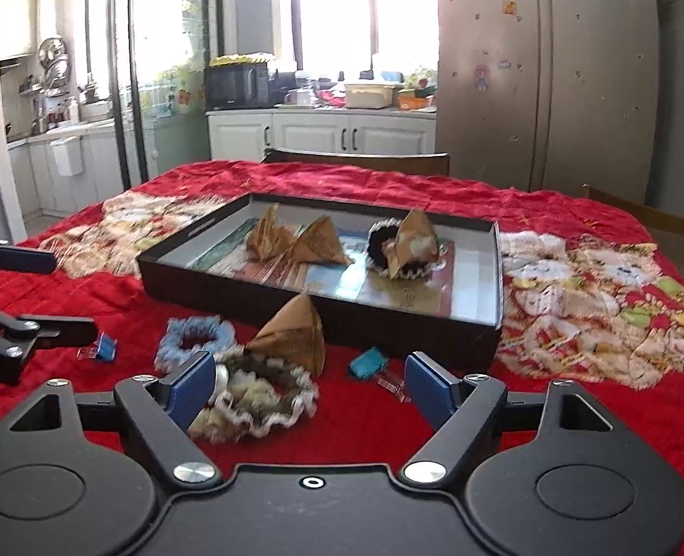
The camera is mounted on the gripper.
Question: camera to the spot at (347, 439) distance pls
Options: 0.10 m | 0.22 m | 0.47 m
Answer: 0.22 m

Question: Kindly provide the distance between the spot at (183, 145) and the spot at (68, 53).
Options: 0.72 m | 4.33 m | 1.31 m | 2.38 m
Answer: 2.38 m

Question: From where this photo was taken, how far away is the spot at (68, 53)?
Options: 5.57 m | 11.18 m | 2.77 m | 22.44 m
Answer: 2.77 m

